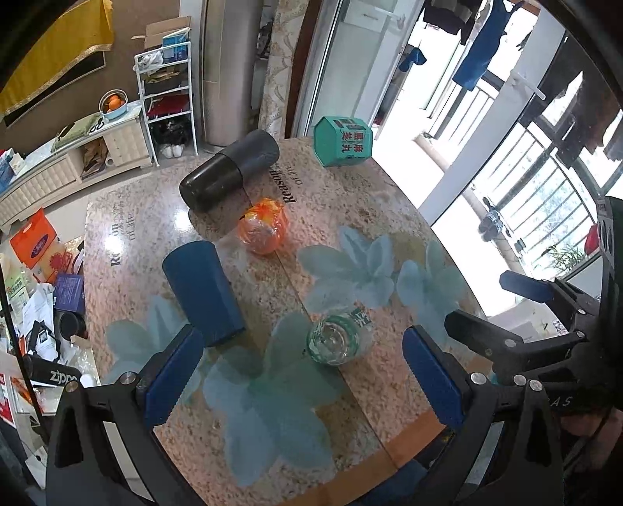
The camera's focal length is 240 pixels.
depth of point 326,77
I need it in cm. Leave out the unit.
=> 125.1
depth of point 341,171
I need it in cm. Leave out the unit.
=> 48.5
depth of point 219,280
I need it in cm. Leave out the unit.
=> 26.5
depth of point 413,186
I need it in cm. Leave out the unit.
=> 186.4
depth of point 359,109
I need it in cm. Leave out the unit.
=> 94.7
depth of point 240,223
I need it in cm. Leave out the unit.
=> 31.6
